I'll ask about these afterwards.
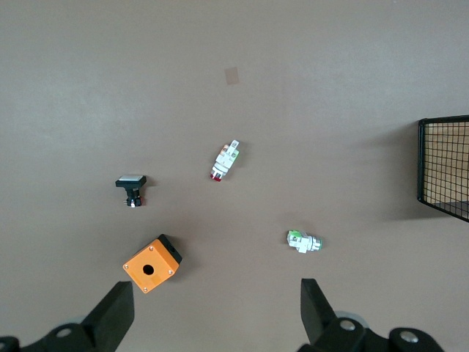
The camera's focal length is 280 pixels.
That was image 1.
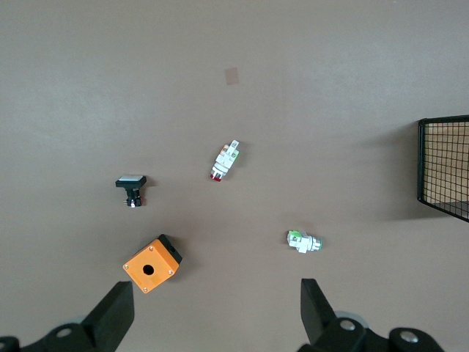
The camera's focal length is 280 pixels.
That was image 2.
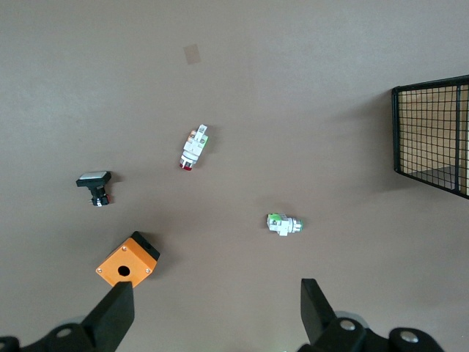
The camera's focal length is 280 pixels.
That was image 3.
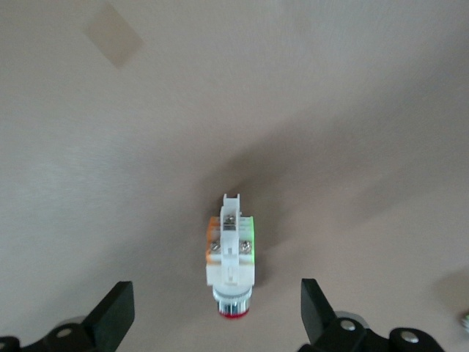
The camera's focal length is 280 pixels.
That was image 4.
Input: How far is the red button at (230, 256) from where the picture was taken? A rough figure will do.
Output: The depth is 17 centimetres.
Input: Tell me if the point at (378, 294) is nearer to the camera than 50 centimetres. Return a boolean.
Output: true
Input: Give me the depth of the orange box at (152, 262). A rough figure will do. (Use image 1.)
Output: Close to 53 centimetres.
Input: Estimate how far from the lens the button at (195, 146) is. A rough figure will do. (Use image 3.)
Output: It's about 48 centimetres away.
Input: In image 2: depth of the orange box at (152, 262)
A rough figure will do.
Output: It's 53 centimetres away.
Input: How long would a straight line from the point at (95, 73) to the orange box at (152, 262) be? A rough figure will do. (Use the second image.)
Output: roughly 38 centimetres
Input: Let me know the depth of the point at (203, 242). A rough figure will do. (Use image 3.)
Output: Maybe 57 centimetres.
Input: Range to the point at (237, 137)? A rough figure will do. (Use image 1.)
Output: 55 centimetres from the camera.
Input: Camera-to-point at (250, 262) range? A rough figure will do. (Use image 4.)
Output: I'd say 17 centimetres.
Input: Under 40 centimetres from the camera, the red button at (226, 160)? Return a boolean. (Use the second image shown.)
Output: false
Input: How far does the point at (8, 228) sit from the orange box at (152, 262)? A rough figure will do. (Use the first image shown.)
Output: 34 centimetres
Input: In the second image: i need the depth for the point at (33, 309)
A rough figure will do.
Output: 64 centimetres, roughly.
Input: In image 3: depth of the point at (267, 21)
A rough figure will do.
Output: Somewhere near 47 centimetres.
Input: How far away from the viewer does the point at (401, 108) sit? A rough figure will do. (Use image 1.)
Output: The camera is 52 centimetres from the point at (401, 108).
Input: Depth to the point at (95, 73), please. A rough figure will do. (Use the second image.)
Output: The point at (95, 73) sits about 54 centimetres away.
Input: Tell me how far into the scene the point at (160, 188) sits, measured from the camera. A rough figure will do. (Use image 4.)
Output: It's about 19 centimetres away.
